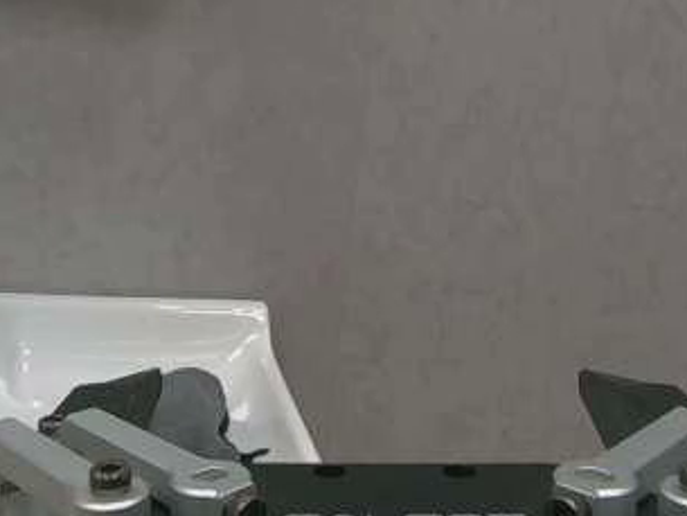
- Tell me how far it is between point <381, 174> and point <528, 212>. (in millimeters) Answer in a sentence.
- From point <381, 174> to point <528, 212> it is 163 millimeters.
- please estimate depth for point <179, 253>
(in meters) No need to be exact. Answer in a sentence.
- In this image, the depth of point <179, 253> is roughly 0.81 meters.
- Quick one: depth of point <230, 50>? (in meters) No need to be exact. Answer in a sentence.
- Seen from the camera, point <230, 50> lies at a depth of 0.77 meters.
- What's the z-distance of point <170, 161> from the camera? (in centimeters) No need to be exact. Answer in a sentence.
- The estimated depth of point <170, 161> from the camera is 79 centimeters.
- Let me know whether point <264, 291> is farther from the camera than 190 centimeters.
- no
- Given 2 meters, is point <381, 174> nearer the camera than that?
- yes
